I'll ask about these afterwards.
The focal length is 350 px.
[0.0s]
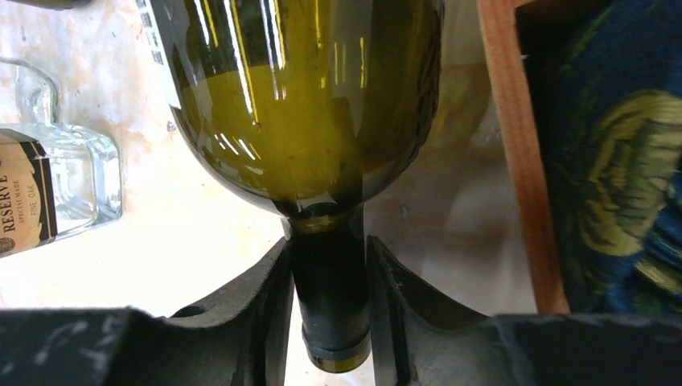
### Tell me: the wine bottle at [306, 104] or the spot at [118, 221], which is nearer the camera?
The wine bottle at [306, 104] is closer.

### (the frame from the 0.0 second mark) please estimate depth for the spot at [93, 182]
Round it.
Roughly 0.21 m from the viewpoint.

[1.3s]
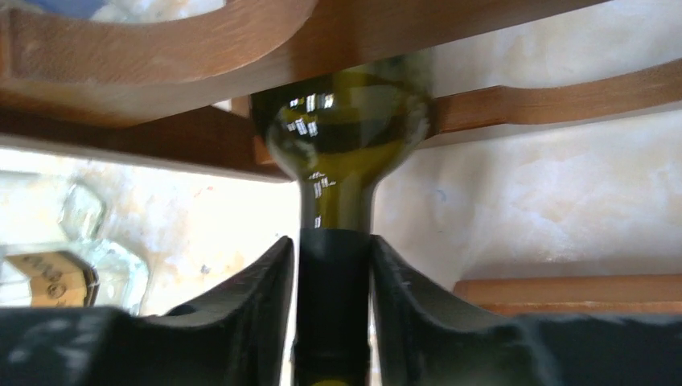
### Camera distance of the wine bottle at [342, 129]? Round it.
0.12 m from the camera.

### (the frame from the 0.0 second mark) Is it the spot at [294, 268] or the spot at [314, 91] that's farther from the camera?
The farther one is the spot at [294, 268].

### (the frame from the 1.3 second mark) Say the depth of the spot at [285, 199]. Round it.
It's roughly 0.22 m from the lens.

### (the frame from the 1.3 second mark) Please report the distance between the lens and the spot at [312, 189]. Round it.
Roughly 0.12 m.

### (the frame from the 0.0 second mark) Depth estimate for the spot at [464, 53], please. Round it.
Somewhere near 0.12 m.

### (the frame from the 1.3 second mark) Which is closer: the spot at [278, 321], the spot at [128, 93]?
I'd say the spot at [128, 93].

